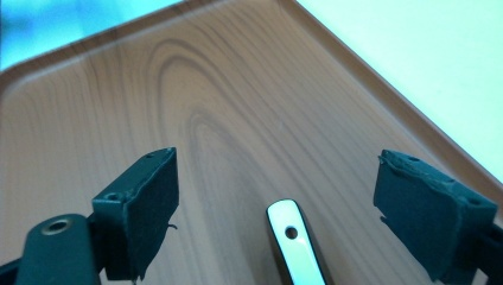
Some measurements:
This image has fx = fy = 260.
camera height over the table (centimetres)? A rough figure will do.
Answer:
14
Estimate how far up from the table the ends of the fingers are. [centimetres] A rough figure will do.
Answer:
4
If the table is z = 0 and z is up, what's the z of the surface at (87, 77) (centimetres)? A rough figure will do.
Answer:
0
